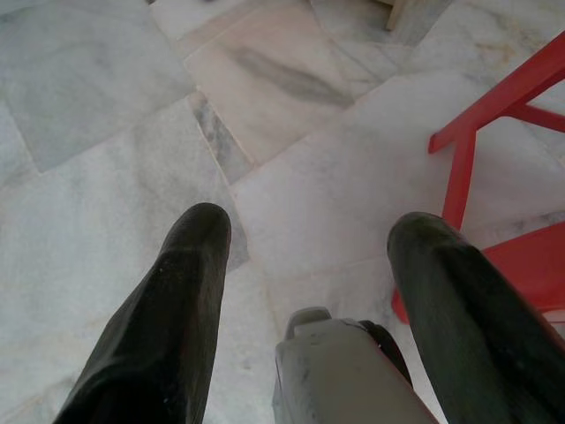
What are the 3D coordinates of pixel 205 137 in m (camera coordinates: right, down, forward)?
(-0.138, -0.129, 0.623)

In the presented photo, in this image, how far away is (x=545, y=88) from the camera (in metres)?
0.37

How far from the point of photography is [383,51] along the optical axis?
0.67 m

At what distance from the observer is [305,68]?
0.66 metres

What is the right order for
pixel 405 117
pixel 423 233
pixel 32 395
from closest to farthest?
1. pixel 423 233
2. pixel 32 395
3. pixel 405 117

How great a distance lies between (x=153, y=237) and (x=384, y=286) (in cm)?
37.1

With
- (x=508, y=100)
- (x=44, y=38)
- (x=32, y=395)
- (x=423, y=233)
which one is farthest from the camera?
(x=44, y=38)

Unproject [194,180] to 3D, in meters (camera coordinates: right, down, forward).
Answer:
(-0.151, -0.052, 0.601)

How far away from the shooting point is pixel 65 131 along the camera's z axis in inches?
24.87

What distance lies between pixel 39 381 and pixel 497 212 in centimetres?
74.2

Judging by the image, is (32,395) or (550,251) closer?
(550,251)

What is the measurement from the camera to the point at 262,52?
0.67m

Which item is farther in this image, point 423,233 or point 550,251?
point 550,251

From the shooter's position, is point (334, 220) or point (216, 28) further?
point (216, 28)

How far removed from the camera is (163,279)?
2.53 inches

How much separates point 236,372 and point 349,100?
0.48 m

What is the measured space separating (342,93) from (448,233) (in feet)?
1.99

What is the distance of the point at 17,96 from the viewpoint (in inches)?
25.94

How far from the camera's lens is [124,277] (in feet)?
1.82

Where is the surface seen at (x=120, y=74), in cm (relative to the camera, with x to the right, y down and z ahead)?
(-30.6, -25.6, 66.6)

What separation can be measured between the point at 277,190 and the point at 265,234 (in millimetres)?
77

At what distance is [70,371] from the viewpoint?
1.696ft

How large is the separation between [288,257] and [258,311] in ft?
0.30
